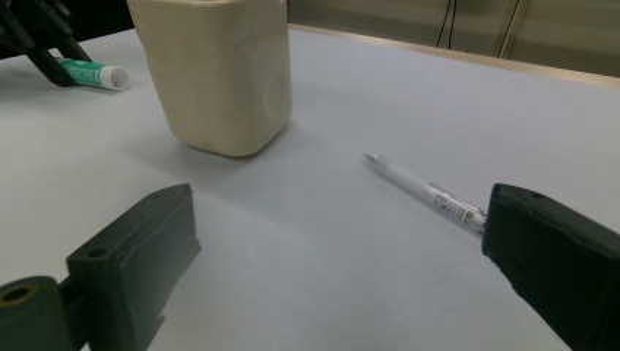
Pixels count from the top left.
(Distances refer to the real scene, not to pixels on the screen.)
**Give me the direct distance from the spot at pixel (451, 76) to the spot at pixel (579, 31).**
Approx. 47.5 in.

**Give me the direct distance from the spot at pixel (414, 173) to the spot at pixel (420, 65).**
Approx. 8.3 in.

**Give me the direct distance from the spot at pixel (442, 25) to the spot at pixel (236, 285).**
Approx. 57.0 in.

**As seen in the photo, which lies farther from the camera: the spot at pixel (579, 31) or the spot at pixel (420, 65)?**
The spot at pixel (579, 31).

**Can you tell me which is farther away, the spot at pixel (451, 76) or the spot at pixel (236, 285)?**
The spot at pixel (451, 76).

**What is the distance between the camera and the spot at pixel (198, 266)?**
Approx. 6.5 in.

**Is the spot at pixel (442, 25) less than 100 in from the camera? Return a boolean.**
True

**How far away does the spot at pixel (414, 173) sit from the point where this was shot?**
Approx. 8.6 in.

